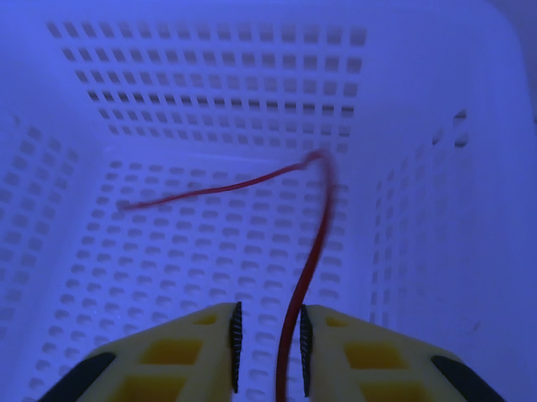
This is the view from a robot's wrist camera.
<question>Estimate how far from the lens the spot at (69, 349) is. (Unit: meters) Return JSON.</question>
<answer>{"estimate_m": 0.190}</answer>
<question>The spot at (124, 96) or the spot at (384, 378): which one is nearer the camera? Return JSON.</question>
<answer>{"estimate": "spot at (384, 378)"}</answer>
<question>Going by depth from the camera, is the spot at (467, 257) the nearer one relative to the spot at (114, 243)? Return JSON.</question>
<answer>{"estimate": true}</answer>
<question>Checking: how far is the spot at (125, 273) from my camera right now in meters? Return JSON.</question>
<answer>{"estimate_m": 0.203}</answer>
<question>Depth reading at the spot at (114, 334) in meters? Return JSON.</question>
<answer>{"estimate_m": 0.190}</answer>
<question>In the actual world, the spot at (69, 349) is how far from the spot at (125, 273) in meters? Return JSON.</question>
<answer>{"estimate_m": 0.052}</answer>
